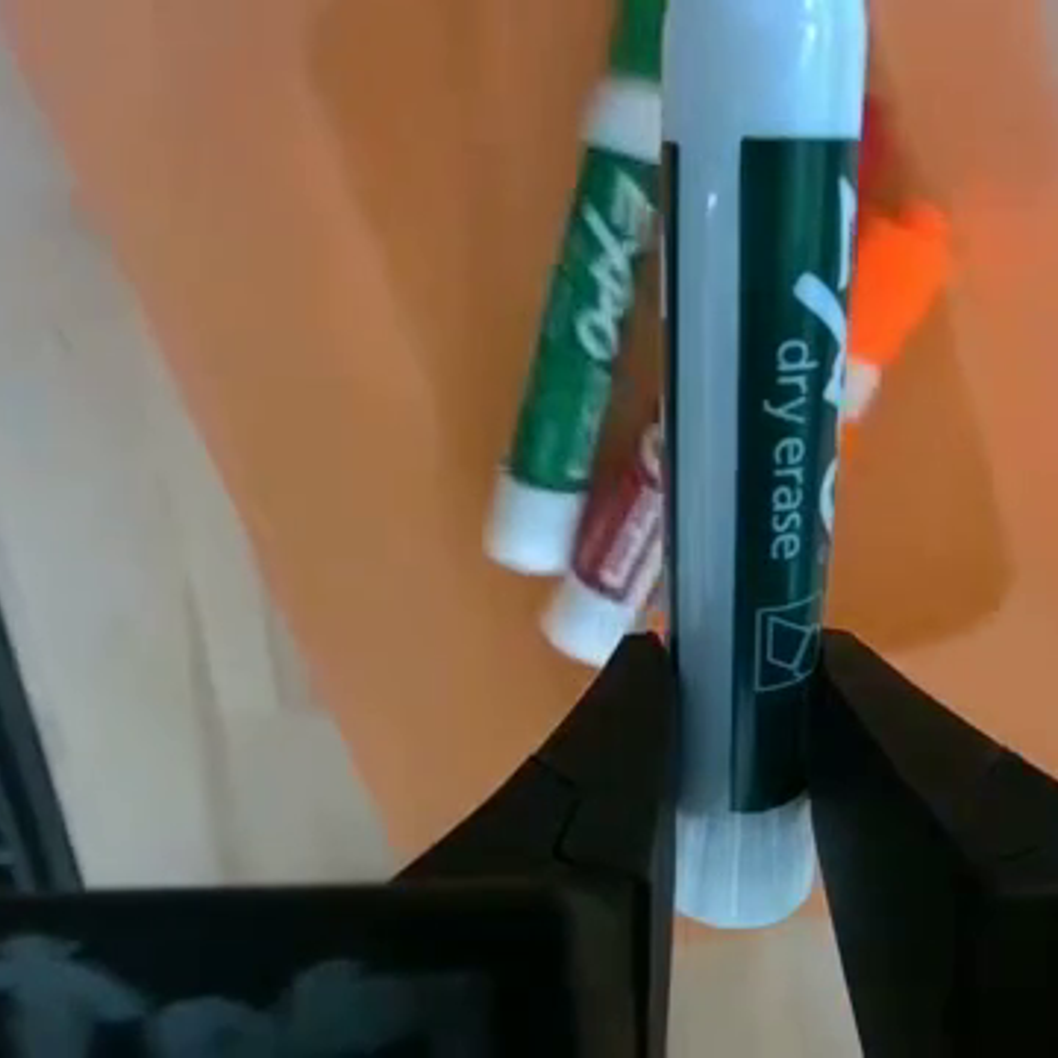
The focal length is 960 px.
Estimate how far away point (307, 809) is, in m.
0.242
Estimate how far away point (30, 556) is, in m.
0.229
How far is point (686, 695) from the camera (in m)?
0.100
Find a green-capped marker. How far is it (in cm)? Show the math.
Pixel: (542, 486)
Opposite edges: (554, 277), (634, 296)
Size in pixels = √((634 - 554)² + (296 - 277)²) = 82 px
Physical size ≈ 1.6 cm
Distance from the camera = focal length × physical size / size in pixels = 960 × 1.6 / 82 = 18.7 cm
